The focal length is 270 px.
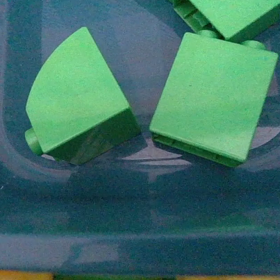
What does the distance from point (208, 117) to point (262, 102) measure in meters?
0.018

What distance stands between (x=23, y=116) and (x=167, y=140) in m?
0.061

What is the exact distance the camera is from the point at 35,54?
11.9 cm

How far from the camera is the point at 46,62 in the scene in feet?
0.273

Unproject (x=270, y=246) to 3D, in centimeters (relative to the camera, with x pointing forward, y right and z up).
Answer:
(3.9, 1.7, -1.4)

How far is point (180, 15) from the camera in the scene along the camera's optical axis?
0.113 meters

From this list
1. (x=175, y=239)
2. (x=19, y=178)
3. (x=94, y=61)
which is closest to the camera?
(x=175, y=239)

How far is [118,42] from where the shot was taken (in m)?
0.116

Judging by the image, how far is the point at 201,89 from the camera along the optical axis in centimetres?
9.2

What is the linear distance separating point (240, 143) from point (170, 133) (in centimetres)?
2.2

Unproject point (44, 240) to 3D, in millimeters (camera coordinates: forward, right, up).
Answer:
(41, -15, -15)

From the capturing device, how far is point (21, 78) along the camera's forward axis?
11.7 cm

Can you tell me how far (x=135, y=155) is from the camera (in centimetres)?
10.5

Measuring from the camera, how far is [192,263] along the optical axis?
0.039m

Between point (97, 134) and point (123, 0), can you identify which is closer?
point (97, 134)

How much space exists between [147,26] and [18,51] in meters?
0.060

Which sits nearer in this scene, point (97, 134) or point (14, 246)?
point (14, 246)

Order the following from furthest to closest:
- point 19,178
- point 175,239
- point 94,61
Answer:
point 19,178, point 94,61, point 175,239

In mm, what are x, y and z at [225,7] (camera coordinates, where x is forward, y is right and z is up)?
(97, 30, 47)

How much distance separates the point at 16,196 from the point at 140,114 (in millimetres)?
55

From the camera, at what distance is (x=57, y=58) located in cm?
8.3

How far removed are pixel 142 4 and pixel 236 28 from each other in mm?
45

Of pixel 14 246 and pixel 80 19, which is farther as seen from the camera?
pixel 80 19
